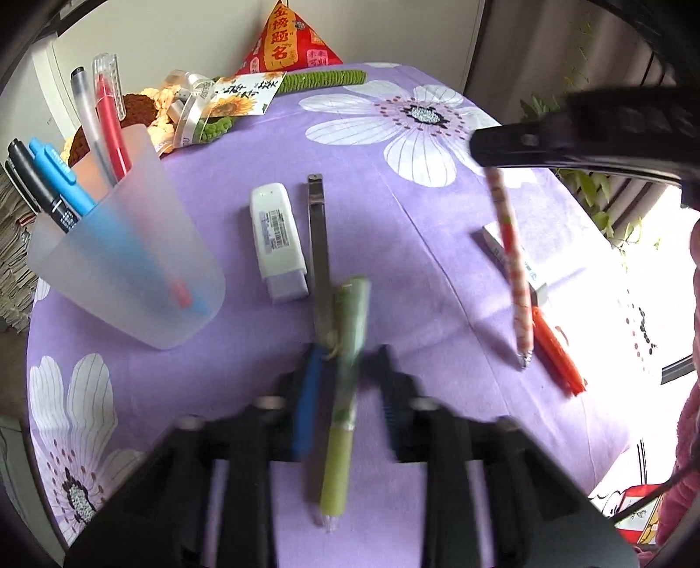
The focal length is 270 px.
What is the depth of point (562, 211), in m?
0.188
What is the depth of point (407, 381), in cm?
9.3
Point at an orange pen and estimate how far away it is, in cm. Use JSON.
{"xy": [545, 336], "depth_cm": 12.4}
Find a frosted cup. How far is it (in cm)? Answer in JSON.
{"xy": [134, 263], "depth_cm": 7.6}
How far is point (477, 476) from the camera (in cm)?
9.6
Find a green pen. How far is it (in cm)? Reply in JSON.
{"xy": [353, 294], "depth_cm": 13.2}
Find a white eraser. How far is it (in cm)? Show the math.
Position in the image: (280, 257)
Edges: (255, 247), (298, 238)
Span in the image = sqrt((298 - 255)^2 + (247 - 238)^2) = 44 px
Actual span ≈ 2.4 cm
Depth = focal length * actual span / span in the image = 270 * 2.4 / 44 = 14.7 cm
